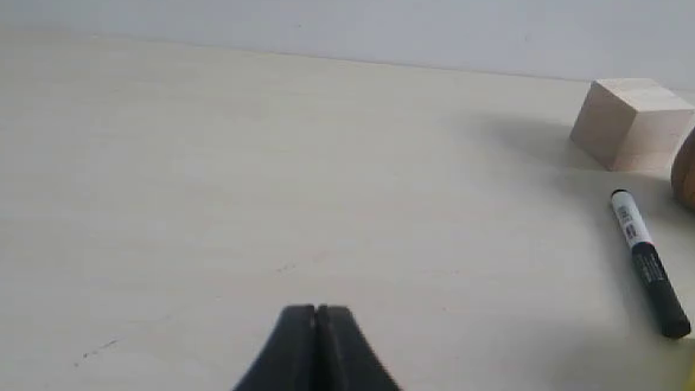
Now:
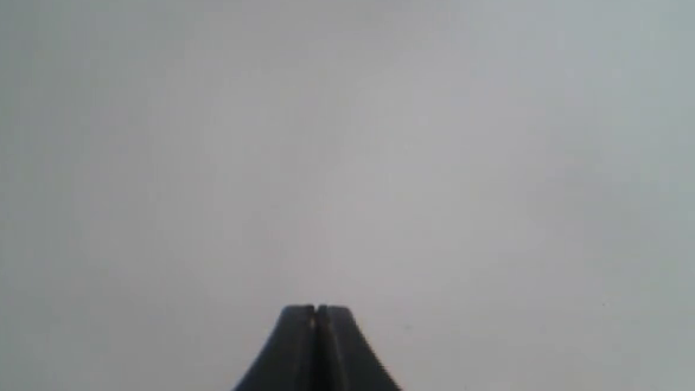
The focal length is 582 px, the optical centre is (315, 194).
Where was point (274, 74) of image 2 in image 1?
out of view
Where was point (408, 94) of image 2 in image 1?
out of view
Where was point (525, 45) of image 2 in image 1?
out of view
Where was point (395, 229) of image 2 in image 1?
out of view
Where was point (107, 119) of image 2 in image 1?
out of view
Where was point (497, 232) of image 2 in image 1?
out of view
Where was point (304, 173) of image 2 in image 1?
out of view
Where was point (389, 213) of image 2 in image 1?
out of view
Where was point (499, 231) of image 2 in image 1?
out of view
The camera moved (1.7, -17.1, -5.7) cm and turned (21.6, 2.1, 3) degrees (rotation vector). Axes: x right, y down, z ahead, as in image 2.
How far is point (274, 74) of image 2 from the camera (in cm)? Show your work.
In image 1: out of view, so can't triangulate
Depth: about 61.7 cm
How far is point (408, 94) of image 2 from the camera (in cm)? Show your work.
In image 1: out of view, so can't triangulate
Depth: about 62.8 cm
